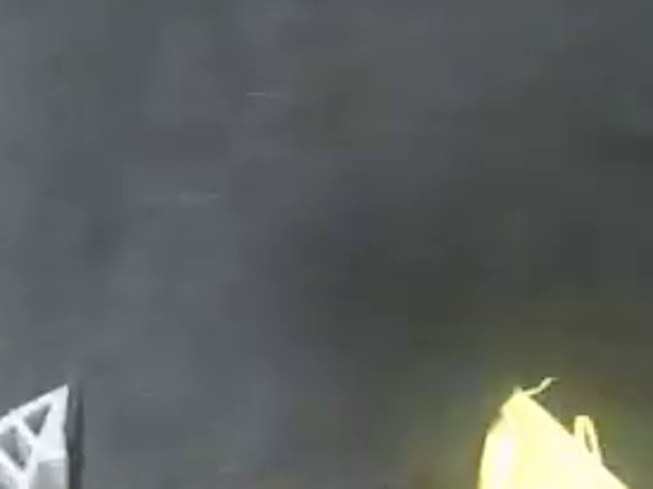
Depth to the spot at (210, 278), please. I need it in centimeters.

17.4 centimeters

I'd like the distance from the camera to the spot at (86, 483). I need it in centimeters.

17.5 centimeters

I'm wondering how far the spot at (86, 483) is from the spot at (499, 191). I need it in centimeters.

8.2 centimeters

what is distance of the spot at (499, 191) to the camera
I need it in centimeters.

17.6 centimeters

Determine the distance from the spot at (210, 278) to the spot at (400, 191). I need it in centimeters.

3.4 centimeters

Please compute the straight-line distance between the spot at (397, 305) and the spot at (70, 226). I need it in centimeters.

5.5 centimeters

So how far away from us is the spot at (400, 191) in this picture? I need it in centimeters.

17.6 centimeters

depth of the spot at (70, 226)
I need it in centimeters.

17.2 centimeters

